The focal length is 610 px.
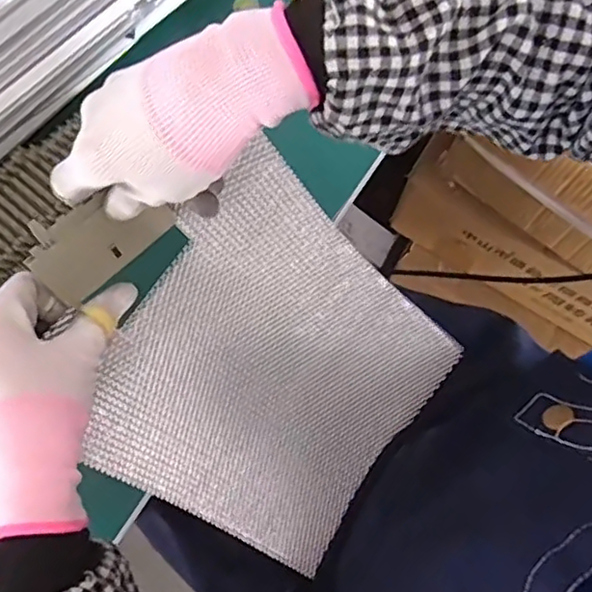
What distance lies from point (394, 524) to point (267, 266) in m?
0.23

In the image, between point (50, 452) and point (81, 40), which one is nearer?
point (50, 452)

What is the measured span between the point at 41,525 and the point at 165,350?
0.15 meters

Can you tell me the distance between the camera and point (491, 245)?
2.763 feet

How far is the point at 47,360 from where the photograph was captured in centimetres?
33.3

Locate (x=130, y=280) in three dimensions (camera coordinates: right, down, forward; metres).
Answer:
(-0.105, -0.010, 0.385)

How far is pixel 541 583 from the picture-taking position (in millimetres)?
243

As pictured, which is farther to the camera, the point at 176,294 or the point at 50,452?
the point at 176,294

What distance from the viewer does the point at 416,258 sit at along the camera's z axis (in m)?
0.99

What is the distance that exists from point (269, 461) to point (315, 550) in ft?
0.33

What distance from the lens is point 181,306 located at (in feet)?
1.40

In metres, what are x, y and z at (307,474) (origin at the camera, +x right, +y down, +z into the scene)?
(0.010, 0.160, 0.537)

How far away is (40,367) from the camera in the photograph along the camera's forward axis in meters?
0.33

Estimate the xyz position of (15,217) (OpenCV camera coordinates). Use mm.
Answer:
(-211, -59, 460)

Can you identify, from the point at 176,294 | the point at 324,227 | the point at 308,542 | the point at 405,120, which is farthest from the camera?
the point at 308,542

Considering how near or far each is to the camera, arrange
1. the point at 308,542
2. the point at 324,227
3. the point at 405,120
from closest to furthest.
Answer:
the point at 405,120 < the point at 324,227 < the point at 308,542

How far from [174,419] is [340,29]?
0.998ft

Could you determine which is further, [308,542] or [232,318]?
[308,542]

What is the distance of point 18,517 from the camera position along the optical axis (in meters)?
0.30

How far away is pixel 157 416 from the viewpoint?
1.449 ft

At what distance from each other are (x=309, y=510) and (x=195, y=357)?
19.3 cm

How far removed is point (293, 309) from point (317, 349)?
0.05 meters

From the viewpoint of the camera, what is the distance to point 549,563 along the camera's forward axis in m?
0.25
